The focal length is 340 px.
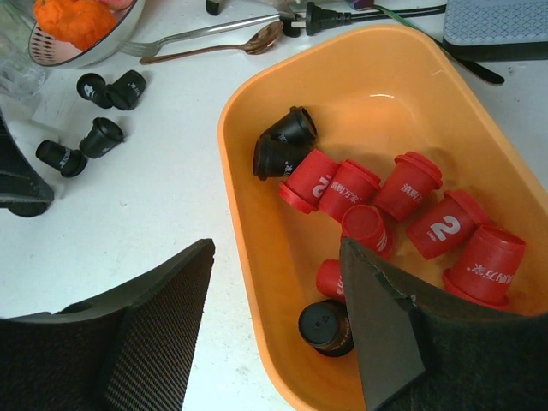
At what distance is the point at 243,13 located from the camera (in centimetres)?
40.9

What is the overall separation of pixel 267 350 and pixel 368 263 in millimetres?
96

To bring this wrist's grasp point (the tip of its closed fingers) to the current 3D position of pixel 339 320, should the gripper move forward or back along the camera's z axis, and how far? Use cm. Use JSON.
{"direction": "forward", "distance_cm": 5.1}

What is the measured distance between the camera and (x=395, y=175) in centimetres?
23.6

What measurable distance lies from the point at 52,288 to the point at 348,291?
0.335 m

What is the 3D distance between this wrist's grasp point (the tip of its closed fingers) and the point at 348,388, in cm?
11.3

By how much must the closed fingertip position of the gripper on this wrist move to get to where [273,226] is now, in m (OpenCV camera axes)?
(0.003, -0.003, 0.115)

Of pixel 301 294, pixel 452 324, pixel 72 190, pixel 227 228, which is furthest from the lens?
pixel 72 190

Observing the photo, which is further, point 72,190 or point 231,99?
point 72,190

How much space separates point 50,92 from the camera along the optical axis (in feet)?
1.627

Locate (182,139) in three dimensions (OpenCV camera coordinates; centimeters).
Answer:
(-10.0, -7.2, 35.9)

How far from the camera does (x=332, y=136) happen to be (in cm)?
29.4

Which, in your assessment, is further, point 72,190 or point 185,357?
point 72,190

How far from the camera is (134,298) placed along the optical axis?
8.3 centimetres

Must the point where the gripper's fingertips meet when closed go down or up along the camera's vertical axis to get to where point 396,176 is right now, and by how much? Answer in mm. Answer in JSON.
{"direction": "up", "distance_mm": 39}

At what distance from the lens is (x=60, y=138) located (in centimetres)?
43.9

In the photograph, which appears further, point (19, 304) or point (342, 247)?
point (19, 304)

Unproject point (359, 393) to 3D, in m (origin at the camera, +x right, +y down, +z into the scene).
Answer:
(0.048, 0.107, 0.193)

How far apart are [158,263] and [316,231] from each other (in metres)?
0.149

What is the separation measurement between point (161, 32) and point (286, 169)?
1.068ft

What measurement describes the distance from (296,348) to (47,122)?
469mm

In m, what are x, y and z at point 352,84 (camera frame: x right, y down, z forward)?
(0.064, -0.105, 0.285)

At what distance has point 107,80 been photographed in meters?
0.456

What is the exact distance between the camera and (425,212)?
0.730 feet

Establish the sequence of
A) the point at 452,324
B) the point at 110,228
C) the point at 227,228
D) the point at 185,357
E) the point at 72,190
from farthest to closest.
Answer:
the point at 72,190, the point at 110,228, the point at 227,228, the point at 185,357, the point at 452,324

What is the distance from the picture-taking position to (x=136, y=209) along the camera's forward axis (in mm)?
343

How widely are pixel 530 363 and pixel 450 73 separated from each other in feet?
0.712
